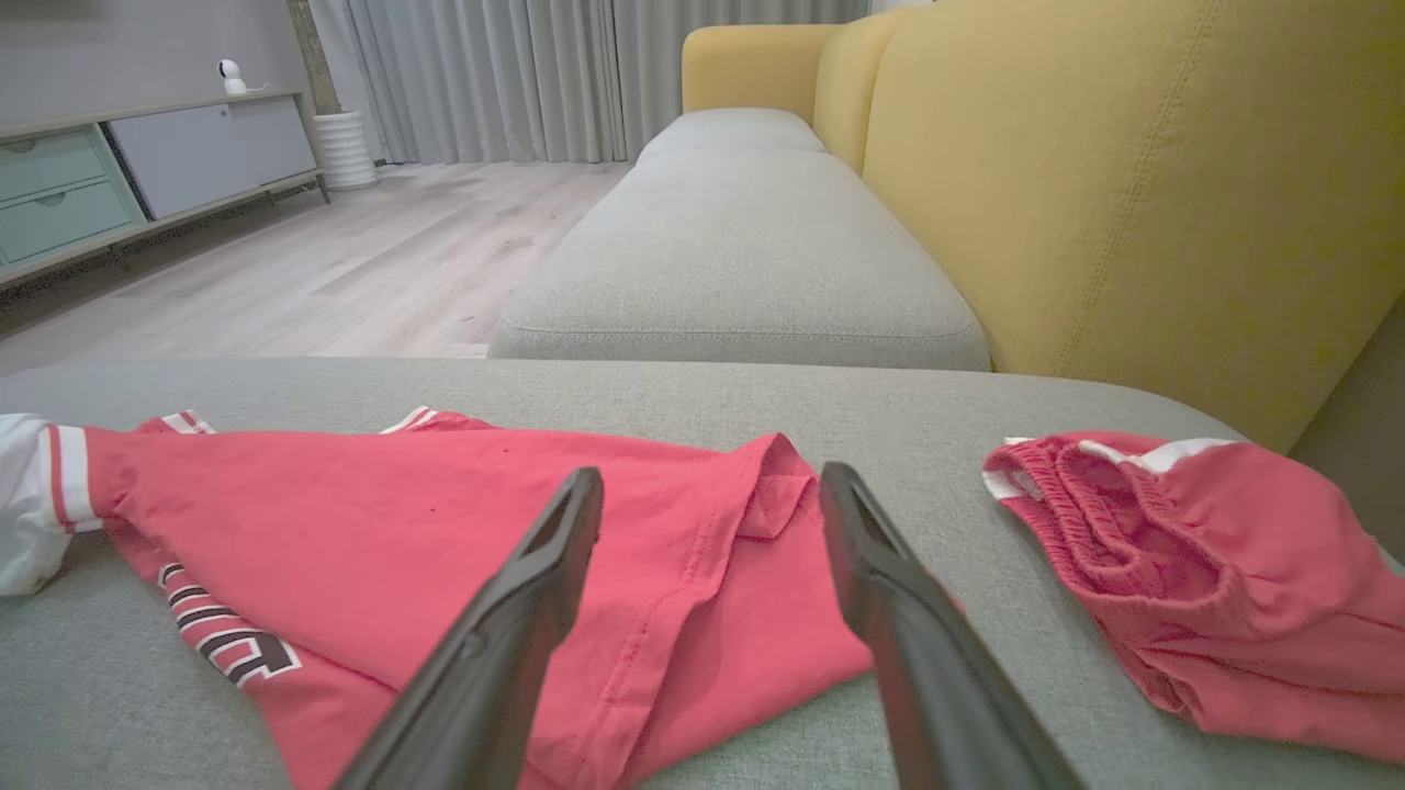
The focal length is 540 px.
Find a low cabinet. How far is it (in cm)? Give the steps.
Pixel: (133, 166)
Edge pixels: (125, 112), (162, 228)
Span in the image = √((162 − 125)² + (228 − 112)²) = 122 px
Actual span ≈ 37.1 cm
Depth = focal length × actual span ÷ span in the image = 540 × 37.1 ÷ 122 = 164.2 cm
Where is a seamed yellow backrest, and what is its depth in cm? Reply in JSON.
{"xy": [1153, 196], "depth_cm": 42.4}
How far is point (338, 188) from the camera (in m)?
2.85
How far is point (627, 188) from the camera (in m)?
1.04
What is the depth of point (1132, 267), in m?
0.46
